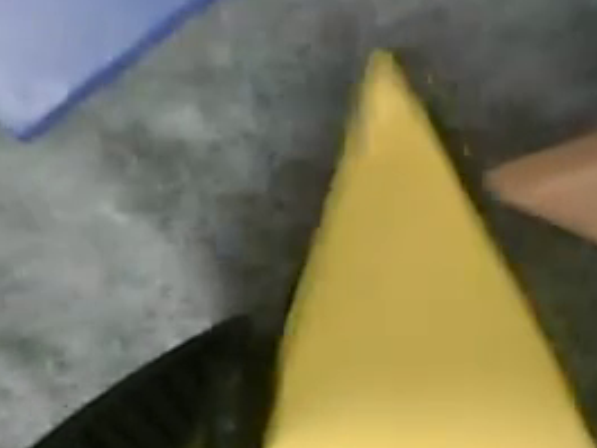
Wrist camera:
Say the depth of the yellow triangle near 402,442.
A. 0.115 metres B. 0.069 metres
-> A. 0.115 metres
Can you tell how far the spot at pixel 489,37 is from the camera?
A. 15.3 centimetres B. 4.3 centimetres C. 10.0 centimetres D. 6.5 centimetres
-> C. 10.0 centimetres
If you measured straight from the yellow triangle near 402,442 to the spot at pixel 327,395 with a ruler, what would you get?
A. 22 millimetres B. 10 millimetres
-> B. 10 millimetres
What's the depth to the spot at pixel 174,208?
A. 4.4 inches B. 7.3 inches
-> A. 4.4 inches
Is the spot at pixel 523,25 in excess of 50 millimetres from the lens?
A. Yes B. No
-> A. Yes
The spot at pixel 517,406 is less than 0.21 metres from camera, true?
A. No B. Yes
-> B. Yes
